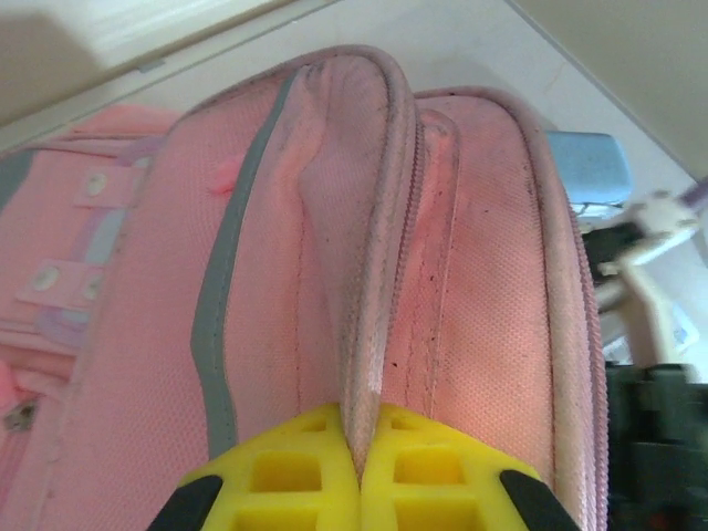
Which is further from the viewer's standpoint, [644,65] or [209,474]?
[644,65]

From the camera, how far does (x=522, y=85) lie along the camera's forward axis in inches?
18.65

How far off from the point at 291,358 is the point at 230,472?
56 millimetres

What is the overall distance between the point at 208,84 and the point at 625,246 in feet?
1.24

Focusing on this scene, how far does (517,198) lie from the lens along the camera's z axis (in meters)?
0.10

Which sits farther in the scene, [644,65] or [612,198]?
[644,65]

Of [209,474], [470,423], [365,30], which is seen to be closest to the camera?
[209,474]

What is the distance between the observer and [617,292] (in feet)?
0.56

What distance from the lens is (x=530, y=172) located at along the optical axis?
0.328 feet

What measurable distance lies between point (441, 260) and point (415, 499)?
0.176 ft

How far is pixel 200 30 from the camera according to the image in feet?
1.42

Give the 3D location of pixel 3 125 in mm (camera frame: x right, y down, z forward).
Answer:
(-296, -116, 363)

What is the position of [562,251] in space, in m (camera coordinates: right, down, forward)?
(0.043, -0.002, 0.089)

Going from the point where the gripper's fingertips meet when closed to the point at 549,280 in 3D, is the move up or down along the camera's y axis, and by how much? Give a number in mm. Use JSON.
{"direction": "up", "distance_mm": 31}

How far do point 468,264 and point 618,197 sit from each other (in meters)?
0.37

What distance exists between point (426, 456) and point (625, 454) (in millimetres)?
104

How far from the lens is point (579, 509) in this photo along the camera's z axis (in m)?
0.07

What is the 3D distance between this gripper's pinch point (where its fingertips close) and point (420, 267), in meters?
0.04

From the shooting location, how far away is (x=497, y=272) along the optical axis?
9.3cm

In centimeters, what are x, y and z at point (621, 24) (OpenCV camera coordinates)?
(31.2, -27.9, 50.5)

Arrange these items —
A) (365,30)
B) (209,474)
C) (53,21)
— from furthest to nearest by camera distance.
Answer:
1. (365,30)
2. (53,21)
3. (209,474)

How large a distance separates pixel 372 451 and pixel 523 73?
0.51 meters

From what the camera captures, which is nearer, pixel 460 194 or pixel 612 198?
pixel 460 194

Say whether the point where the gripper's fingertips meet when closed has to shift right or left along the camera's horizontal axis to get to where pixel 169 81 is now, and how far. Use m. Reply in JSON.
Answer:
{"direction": "left", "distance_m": 0.175}

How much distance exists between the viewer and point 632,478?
0.13 meters

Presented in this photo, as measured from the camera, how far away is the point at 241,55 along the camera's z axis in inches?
16.86

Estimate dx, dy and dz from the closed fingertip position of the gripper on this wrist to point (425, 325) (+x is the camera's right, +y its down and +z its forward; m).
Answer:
(0.014, -0.021, 0.002)
